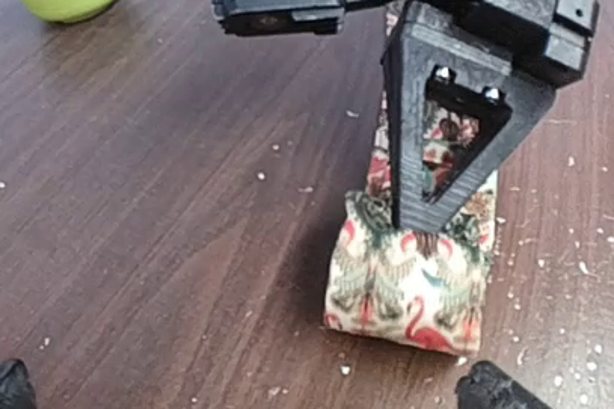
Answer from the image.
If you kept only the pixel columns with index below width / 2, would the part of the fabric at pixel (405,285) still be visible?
no
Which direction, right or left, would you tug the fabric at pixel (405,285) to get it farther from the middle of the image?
right
